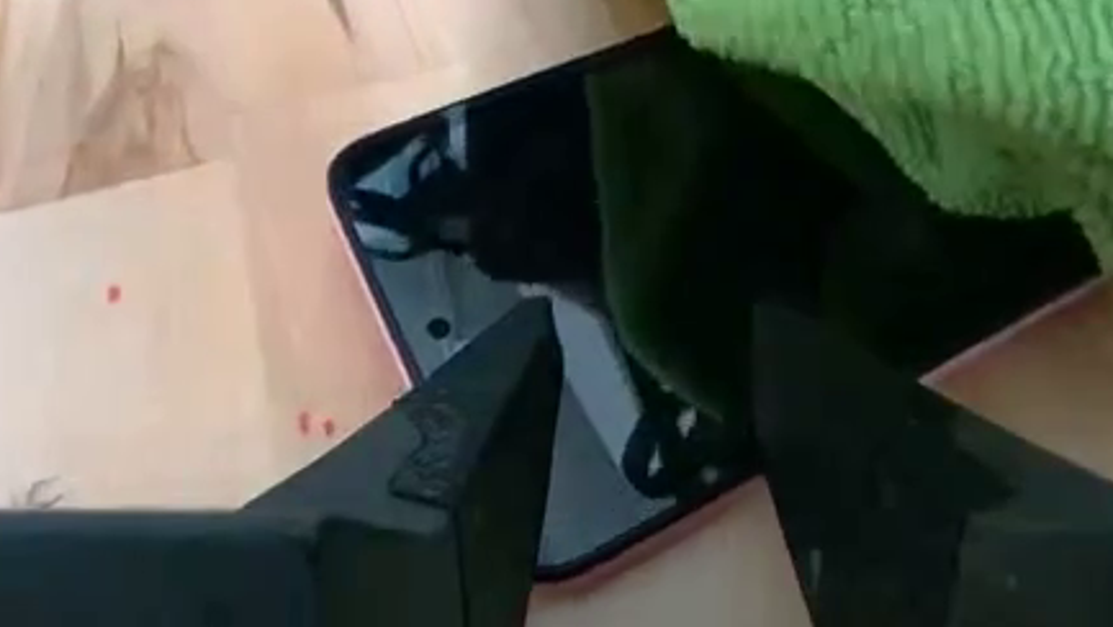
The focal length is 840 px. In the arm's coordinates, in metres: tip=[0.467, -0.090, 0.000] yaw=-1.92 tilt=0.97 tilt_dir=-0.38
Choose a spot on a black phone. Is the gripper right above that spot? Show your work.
Black phone: at (625, 283)
Where the gripper would land: (654, 355)
Error right in the image ~ -0.004 m
Error up in the image ~ 0.010 m
Image right, in the arm's axes = (cos(yaw), sin(yaw)) = (cos(-1.92), sin(-1.92)) = (-0.342, -0.940)
Image up, in the arm's axes = (-sin(yaw), cos(yaw)) = (0.940, -0.342)
Move = error right * image right + error up * image up = -0.004 * (-0.342, -0.940) + 0.010 * (0.940, -0.342) = (0.011, 0.000) m
Goal = tip + move = (0.467, -0.090) + (0.011, 0.000) = (0.478, -0.090) m
Distance to move = sqrt(0.011**2 + 0.000**2) = 0.011 m
Lined up (within 0.02 m)? 0.011 < 0.02, so yes
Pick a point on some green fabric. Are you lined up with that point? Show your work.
Green fabric: at (1037, 11)
Where the gripper would land: (654, 355)
Error right in the image ~ 0.033 m
Error up in the image ~ 0.014 m
Image right, in the arm's axes = (cos(yaw), sin(yaw)) = (cos(-1.92), sin(-1.92)) = (-0.342, -0.940)
Image up, in the arm's axes = (-sin(yaw), cos(yaw)) = (0.940, -0.342)
Move = error right * image right + error up * image up = 0.033 * (-0.342, -0.940) + 0.014 * (0.940, -0.342) = (0.002, -0.036) m
Goal = tip + move = (0.467, -0.090) + (0.002, -0.036) = (0.469, -0.126) m
Distance to move = sqrt(0.002**2 + (-0.036)**2) = 0.036 m
Lined up (within 0.02 m)? 0.036 >= 0.02, so no
